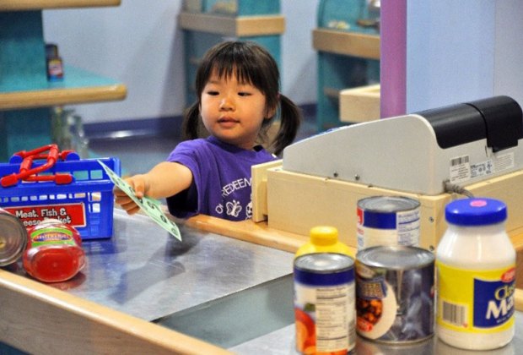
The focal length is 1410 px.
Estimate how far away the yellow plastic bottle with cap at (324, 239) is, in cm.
183.7
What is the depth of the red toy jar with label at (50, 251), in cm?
216.5
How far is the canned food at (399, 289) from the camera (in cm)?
181.1
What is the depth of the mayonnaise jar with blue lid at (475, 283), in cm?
178.0
